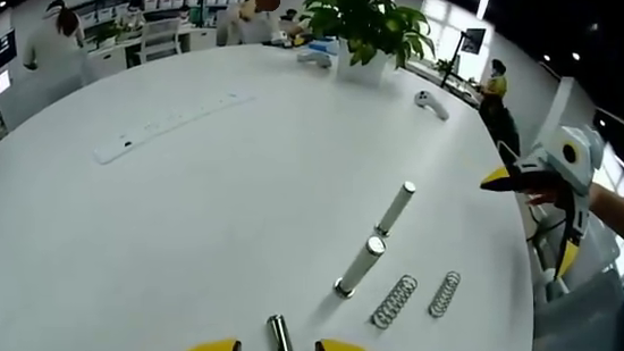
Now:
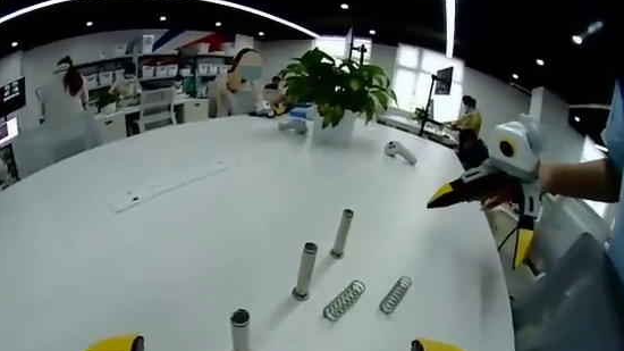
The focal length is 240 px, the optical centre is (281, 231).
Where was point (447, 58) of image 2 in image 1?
[477, 19]
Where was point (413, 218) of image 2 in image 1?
[448, 188]
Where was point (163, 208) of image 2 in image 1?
[163, 155]
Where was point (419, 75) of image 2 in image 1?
[445, 28]
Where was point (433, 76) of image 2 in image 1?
[463, 33]
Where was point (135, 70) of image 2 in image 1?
[140, 3]
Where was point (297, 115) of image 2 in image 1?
[317, 48]
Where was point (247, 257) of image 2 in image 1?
[274, 230]
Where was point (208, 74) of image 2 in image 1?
[216, 4]
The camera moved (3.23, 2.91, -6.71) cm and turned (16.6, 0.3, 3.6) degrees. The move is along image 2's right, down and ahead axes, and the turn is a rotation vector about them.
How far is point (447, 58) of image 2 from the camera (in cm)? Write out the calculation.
In image 1: (477, 19)
Lens distortion: too large to triangulate
Estimated depth: about 316.8 cm
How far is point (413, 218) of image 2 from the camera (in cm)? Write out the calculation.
In image 1: (448, 188)
Lens distortion: too large to triangulate
Estimated depth: about 37.7 cm
